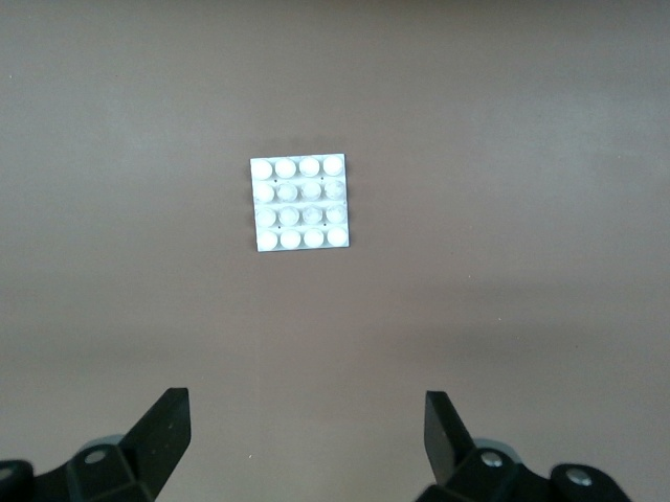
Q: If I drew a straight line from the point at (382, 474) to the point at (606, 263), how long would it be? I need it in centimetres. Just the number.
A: 46.2
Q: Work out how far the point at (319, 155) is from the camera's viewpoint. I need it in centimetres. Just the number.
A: 55.3
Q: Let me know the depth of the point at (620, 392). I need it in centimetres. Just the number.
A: 61.2
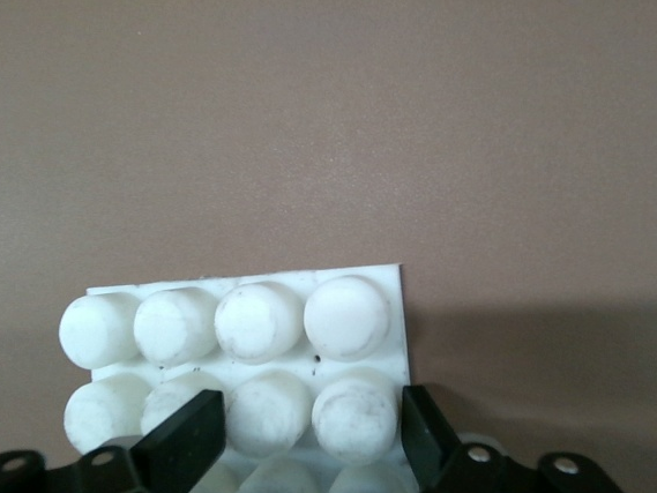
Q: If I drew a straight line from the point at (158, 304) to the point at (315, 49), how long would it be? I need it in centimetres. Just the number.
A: 11.0
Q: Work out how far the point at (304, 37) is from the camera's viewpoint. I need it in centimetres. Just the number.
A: 17.0
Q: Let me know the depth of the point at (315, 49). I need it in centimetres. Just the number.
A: 16.9
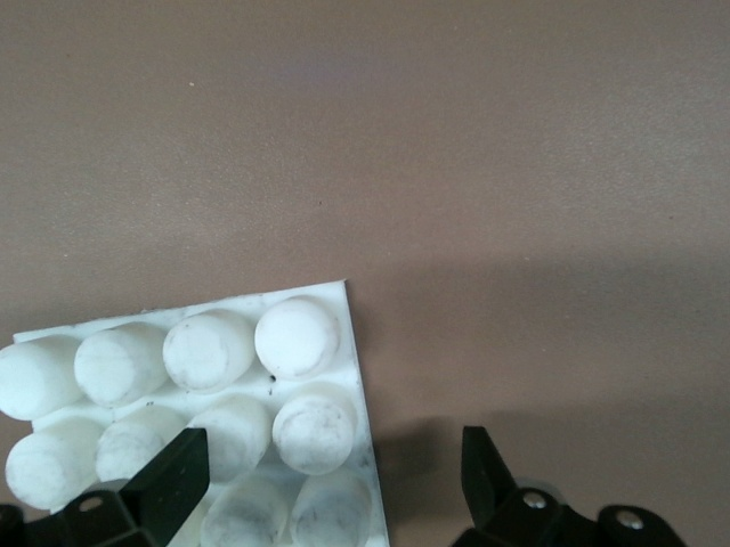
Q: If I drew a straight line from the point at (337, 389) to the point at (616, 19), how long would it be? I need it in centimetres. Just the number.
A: 16.1
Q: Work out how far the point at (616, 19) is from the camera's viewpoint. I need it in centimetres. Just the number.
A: 15.1
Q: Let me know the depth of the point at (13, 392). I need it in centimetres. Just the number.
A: 14.7
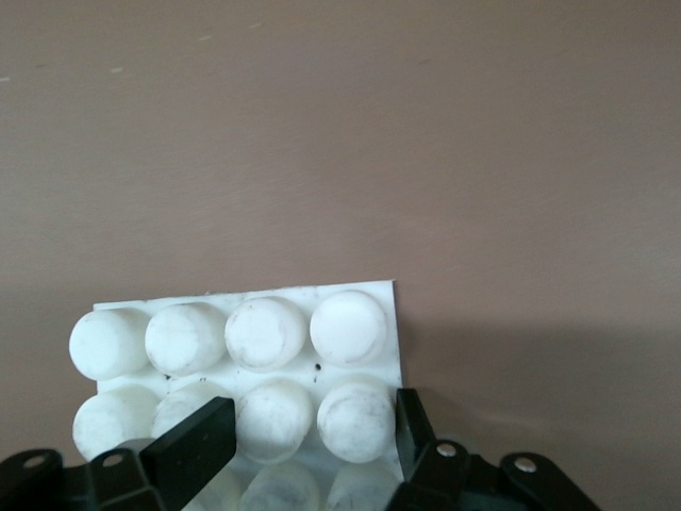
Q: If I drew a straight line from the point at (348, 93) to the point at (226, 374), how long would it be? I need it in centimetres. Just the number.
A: 12.4
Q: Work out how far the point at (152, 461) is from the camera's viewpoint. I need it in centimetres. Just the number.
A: 10.6
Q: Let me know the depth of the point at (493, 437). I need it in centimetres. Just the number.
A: 15.6
